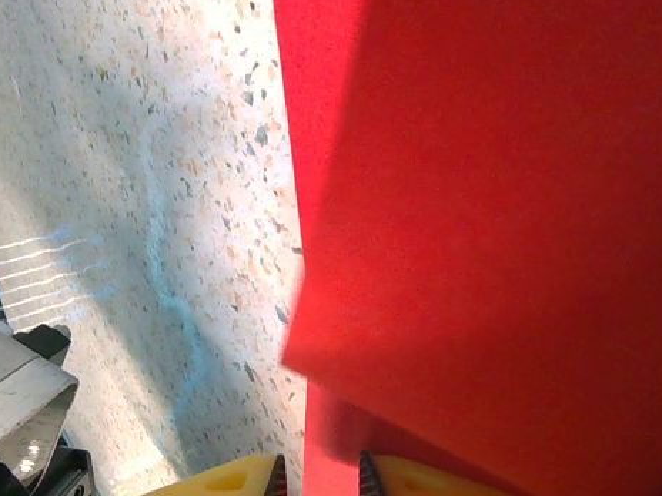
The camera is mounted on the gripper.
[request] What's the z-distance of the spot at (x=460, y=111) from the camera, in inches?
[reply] Looks like 2.4 inches.
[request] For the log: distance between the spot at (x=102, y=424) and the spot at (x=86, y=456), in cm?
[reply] Roughly 14.6 centimeters in a straight line.
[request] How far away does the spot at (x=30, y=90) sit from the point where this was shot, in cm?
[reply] Maybe 22.4 centimeters.
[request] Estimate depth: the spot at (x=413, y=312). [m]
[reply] 0.073 meters or so.
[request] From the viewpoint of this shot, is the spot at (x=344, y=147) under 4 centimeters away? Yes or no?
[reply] No
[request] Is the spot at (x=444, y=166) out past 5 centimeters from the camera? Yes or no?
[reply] Yes
